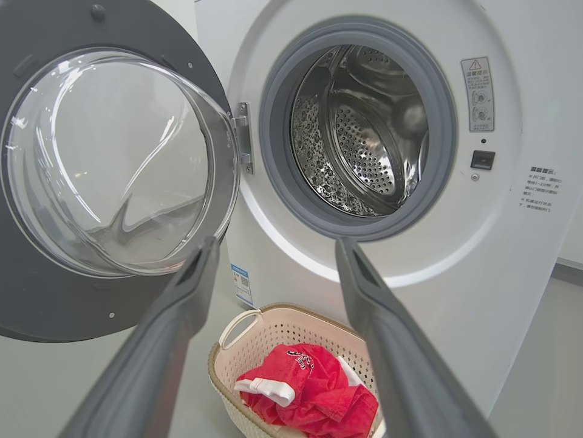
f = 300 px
the drum located at [363, 152] z-depth:
50.2 centimetres
the surface at [472, 19] distance to camera:
33.8 centimetres
farther from lens, the surface at [55, 261] or the surface at [475, 196]:
The surface at [475, 196]
the surface at [494, 281] z-depth:
40.5 centimetres
depth at the surface at [477, 388]:
47.2 centimetres
which farther the surface at [552, 230] or the surface at [254, 232]:
The surface at [254, 232]
the surface at [472, 19]–the drum located at [363, 152] distance:
20.7 centimetres
